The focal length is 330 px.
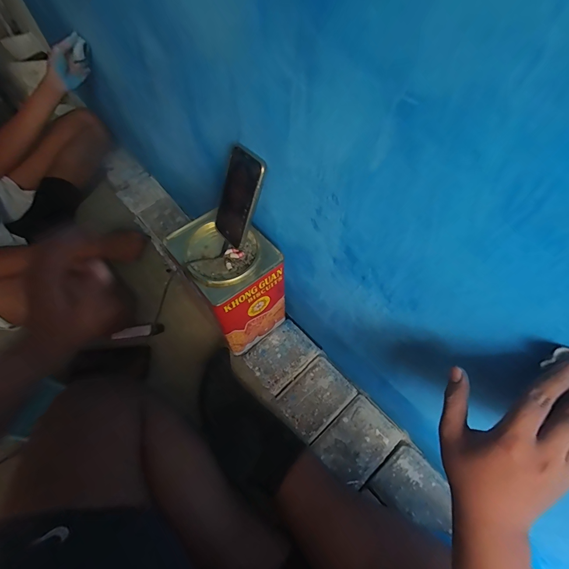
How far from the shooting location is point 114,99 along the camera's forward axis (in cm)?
85.5

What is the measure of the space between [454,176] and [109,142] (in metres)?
1.027

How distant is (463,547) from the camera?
0.975ft

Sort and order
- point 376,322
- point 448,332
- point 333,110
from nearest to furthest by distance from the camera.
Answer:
point 333,110, point 448,332, point 376,322

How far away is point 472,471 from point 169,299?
0.668m

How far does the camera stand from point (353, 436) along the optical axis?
23.98 inches

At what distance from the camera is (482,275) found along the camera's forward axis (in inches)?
10.73

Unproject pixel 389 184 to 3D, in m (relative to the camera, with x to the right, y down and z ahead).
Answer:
(0.095, -0.090, 0.295)

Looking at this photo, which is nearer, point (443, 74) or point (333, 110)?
point (443, 74)

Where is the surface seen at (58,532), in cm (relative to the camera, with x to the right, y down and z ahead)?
(-26.1, 28.7, 38.0)

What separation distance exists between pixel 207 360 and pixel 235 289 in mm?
236

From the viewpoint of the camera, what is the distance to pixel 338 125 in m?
0.304

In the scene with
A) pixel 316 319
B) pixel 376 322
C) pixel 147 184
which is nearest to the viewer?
pixel 376 322

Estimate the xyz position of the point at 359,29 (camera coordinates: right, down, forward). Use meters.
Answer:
(0.054, -0.185, 0.237)

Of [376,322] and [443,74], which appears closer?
[443,74]

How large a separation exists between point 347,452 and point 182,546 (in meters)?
0.308

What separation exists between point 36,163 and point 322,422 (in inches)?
37.56

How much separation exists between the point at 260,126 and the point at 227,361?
447mm

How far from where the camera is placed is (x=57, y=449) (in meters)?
0.510

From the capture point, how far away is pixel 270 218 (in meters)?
0.541

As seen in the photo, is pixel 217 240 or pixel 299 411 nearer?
pixel 217 240

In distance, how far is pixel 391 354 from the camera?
485mm

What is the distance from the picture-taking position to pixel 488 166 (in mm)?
221
